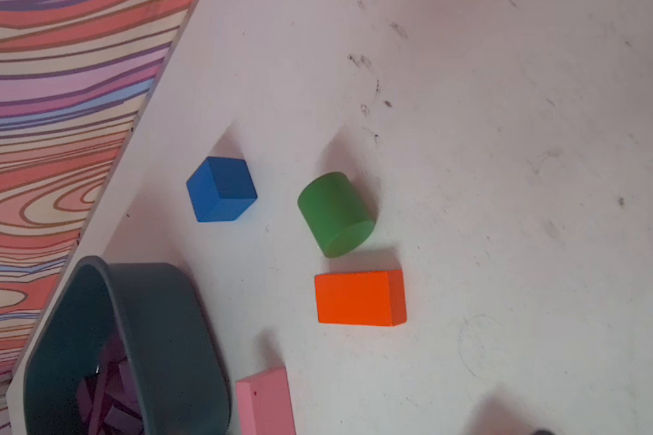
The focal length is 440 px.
Moving the pink bar at 263,396 toward the green cylinder at 337,215: up or down, as seen in the picture? -> up
Hey, quick question: would the green cylinder at 337,215 be narrow enough for the gripper if the fingers open to 7 centimeters? True or false? -> true
